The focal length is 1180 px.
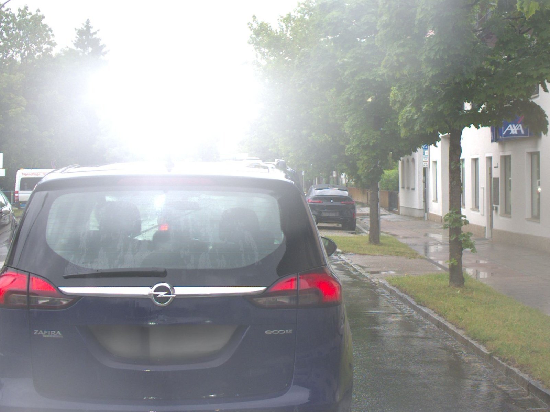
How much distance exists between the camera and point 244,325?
17.0 feet

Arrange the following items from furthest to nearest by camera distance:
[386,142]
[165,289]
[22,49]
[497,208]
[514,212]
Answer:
[22,49]
[497,208]
[514,212]
[386,142]
[165,289]

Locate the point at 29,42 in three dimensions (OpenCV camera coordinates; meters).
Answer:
(-11.82, -7.85, 56.57)

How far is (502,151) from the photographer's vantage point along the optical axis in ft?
110

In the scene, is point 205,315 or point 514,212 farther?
point 514,212

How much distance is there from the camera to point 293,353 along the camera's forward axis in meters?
5.21

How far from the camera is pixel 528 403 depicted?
8440 millimetres

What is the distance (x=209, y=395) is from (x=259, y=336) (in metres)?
0.34

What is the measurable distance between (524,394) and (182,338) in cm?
450

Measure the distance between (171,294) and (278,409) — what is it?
69 centimetres

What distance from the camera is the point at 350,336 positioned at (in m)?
5.22

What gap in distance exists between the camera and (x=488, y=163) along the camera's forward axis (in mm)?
37138

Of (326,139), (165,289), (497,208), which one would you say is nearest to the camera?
(165,289)

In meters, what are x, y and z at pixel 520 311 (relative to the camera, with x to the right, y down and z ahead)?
(2.89, 1.24, 13.85)

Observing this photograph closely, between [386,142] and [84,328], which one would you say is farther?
[386,142]

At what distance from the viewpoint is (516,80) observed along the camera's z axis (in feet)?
50.7

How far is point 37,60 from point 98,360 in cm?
5475

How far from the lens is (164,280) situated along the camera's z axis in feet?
16.9

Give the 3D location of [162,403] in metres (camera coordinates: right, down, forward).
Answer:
(-0.49, 0.85, 5.12)

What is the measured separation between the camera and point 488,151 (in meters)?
35.8

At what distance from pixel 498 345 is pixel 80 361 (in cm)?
625

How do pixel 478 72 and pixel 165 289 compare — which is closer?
pixel 165 289

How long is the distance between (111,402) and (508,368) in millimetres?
5361
